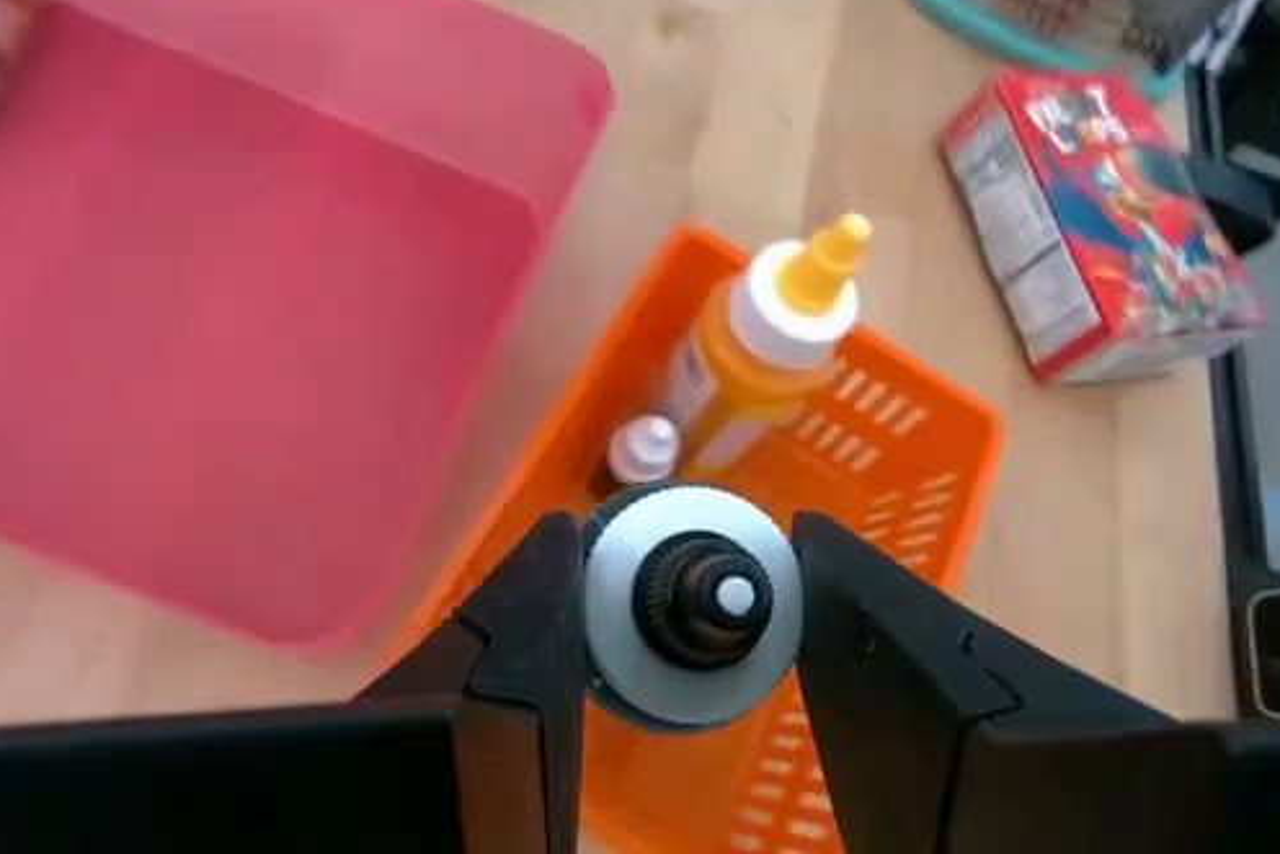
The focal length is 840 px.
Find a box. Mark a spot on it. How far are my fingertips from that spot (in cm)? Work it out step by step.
Where the fingertips would meet: at (691, 544), depth ~ 11.0 cm
Box: at (1126, 287), depth ~ 29.3 cm
Forward = object depth - fingertip depth = 29.3 - 11.0 = 18.3 cm
Right of the fingertips ~ 17.1 cm
Down from the fingertips ~ -5.8 cm
Total distance = sqrt(forward**2 + right**2 + down**2) = sqrt(18.3**2 + 17.1**2 + (-5.8)**2) = 25.7 cm
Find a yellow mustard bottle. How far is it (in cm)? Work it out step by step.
Position in the image: (775, 323)
Edges: (716, 290), (816, 390)
Size in the image = sqrt((816 - 716)**2 + (390 - 290)**2) = 141 px
Actual size ~ 3.4 cm
Distance from the camera = focal length * actual size / size in the image = 840 * 3.4 / 141 = 20.3 cm
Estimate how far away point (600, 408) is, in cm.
24.8
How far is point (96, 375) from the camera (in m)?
0.244
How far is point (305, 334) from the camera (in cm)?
26.3
